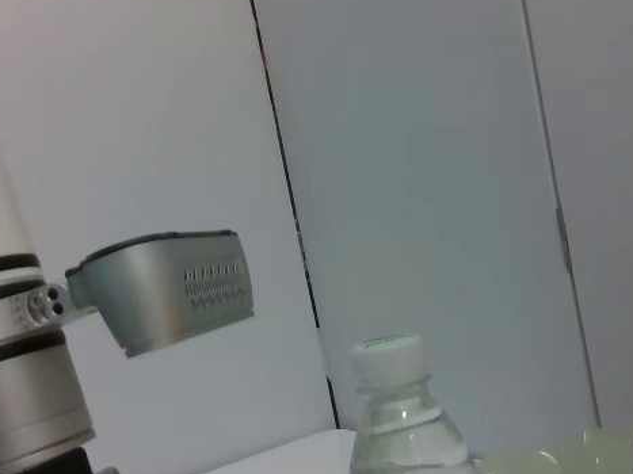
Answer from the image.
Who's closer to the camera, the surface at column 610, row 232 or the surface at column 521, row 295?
The surface at column 610, row 232.
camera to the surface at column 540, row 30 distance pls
571 mm or so.
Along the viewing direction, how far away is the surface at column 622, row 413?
Looks like 570 mm.
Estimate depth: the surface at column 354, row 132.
The surface at column 354, row 132 sits about 798 mm away.
